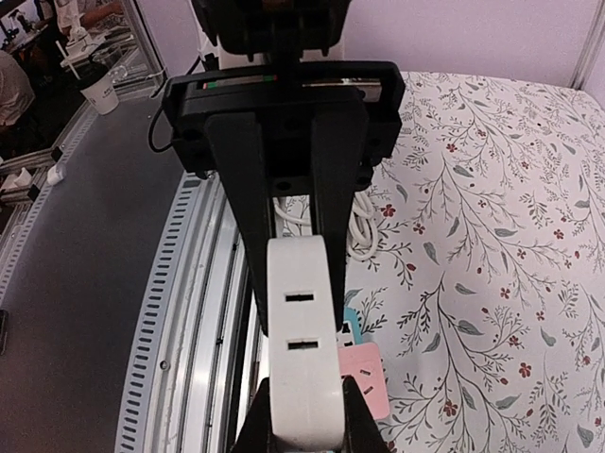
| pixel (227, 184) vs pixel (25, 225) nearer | pixel (227, 184) |
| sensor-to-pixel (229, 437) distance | 276 mm |
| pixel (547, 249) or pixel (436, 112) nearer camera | pixel (547, 249) |
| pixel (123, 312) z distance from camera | 358 mm |
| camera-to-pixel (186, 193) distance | 456 mm |
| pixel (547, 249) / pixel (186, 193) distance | 512 mm |
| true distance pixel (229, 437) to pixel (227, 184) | 294 mm |
